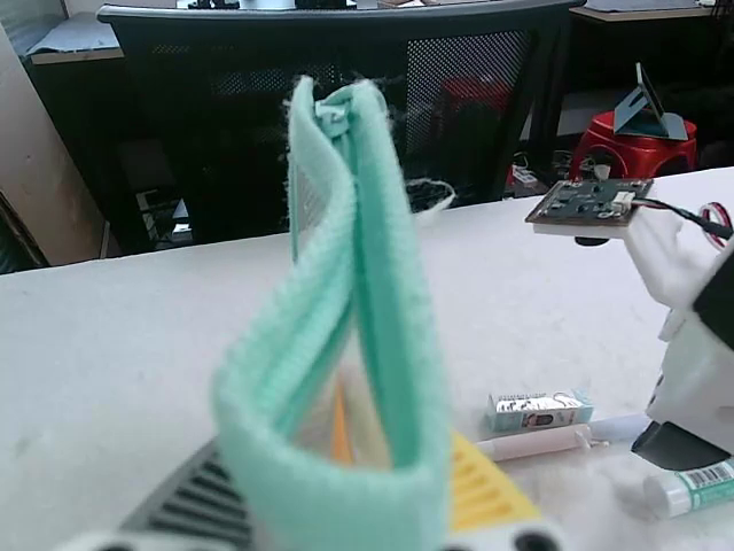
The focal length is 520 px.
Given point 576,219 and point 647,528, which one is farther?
point 647,528

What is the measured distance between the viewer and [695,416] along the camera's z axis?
189mm

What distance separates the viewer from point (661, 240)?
193mm

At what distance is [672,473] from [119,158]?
5.266 feet

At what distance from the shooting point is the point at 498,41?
1.762 ft

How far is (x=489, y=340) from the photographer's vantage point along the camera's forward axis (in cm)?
37.2

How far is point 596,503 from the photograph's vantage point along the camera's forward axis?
0.878ft

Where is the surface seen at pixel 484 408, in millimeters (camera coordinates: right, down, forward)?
(72, 83, 322)

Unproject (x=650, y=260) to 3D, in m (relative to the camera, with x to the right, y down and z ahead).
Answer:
(0.105, -0.005, 0.193)

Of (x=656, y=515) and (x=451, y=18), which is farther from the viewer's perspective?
(x=451, y=18)

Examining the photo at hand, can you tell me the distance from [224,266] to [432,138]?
1.014 feet

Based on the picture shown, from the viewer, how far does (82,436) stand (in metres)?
0.316

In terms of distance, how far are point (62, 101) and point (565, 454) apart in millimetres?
1434

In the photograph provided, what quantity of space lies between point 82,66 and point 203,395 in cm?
132.4

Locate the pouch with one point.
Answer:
(384, 299)

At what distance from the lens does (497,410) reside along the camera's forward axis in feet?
0.984

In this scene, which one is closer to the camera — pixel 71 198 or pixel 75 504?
pixel 75 504

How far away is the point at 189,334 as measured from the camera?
0.389 meters
